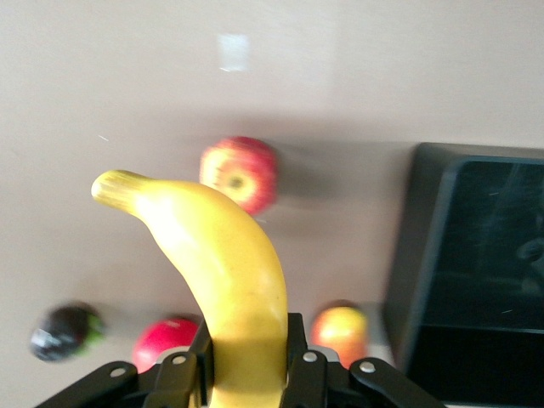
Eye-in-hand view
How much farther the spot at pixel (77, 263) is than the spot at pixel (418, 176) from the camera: 8 cm.
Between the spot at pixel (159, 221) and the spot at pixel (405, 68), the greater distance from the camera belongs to the spot at pixel (405, 68).
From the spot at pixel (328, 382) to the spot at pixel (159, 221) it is 9 cm.
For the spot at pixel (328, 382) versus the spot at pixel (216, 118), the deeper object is the spot at pixel (216, 118).
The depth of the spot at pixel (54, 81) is 31 cm.
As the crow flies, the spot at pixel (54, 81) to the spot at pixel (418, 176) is 36 cm.
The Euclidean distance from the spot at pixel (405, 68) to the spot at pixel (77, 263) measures 41 cm.
